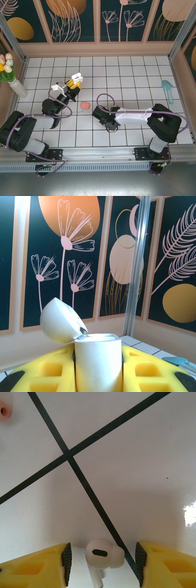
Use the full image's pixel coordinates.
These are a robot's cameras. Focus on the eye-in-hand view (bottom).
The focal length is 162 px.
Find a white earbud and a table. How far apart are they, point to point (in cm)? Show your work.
White earbud: at (102, 555), depth ≈ 8.7 cm
Table: at (153, 453), depth ≈ 8.0 cm
Difference across the image ≈ 5.9 cm
Depth difference = 8.7 - 8.0 = 0.7 cm
Straight-line distance = √(difference across the image² + depth difference²) = √(5.9² + 0.7²) = 5.9 cm
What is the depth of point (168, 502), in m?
0.083
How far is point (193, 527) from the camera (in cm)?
8.3
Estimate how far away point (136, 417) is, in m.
0.078
